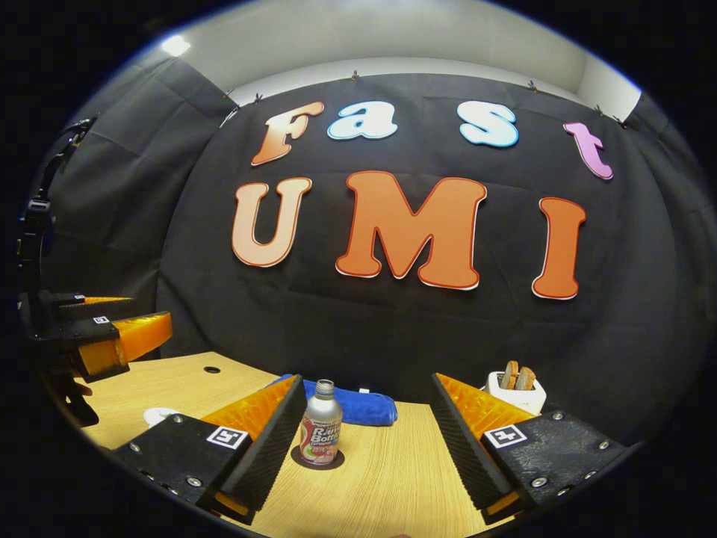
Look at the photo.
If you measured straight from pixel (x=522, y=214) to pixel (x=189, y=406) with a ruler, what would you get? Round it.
89 cm.

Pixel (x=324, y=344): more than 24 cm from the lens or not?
Yes.

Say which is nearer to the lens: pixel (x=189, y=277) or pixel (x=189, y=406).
Pixel (x=189, y=406).

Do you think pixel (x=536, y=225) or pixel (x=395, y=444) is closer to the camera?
Pixel (x=395, y=444).

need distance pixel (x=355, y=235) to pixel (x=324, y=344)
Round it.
32 cm.

